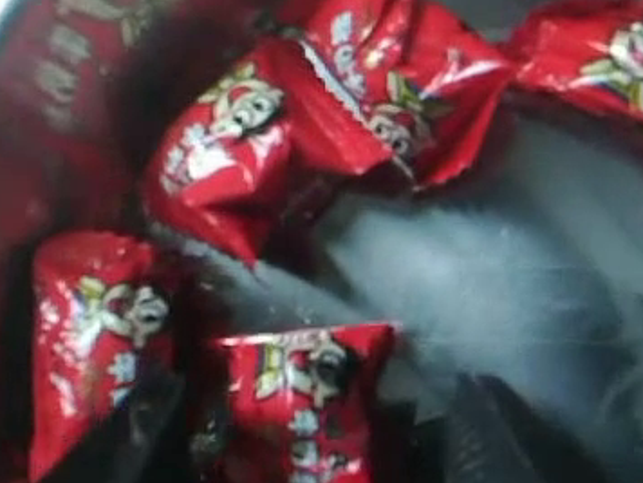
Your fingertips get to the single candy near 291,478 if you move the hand 0.4 cm left, 0.5 cm down and 0.2 cm back.
